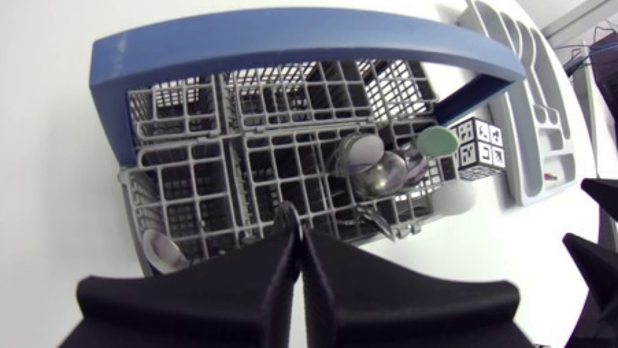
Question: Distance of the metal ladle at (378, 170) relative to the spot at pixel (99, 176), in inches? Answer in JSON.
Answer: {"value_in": 9.4}

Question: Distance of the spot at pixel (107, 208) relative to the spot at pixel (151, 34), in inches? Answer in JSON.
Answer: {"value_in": 8.8}

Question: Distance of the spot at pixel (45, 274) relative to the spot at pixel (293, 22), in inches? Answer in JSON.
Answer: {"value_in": 11.7}

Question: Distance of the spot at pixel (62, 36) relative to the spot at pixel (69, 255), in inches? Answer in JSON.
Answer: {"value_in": 9.3}

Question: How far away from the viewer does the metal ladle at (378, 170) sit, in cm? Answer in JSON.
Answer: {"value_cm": 18.5}

